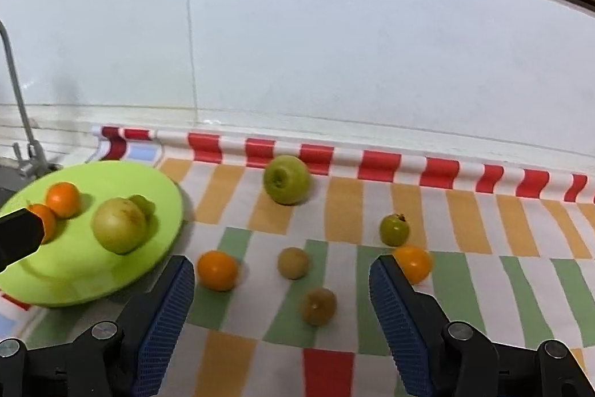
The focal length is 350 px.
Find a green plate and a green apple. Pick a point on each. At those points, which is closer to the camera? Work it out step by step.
Green plate: pixel (71, 269), depth ≈ 26.5 cm
Green apple: pixel (287, 179), depth ≈ 34.4 cm
Depths: 26.5 < 34.4
Answer: green plate
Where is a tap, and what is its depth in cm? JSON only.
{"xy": [34, 166], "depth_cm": 39.0}
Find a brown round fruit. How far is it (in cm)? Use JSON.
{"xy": [294, 259], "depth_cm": 27.5}
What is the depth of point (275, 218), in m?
0.345
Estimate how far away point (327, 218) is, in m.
0.348
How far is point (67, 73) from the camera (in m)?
0.432
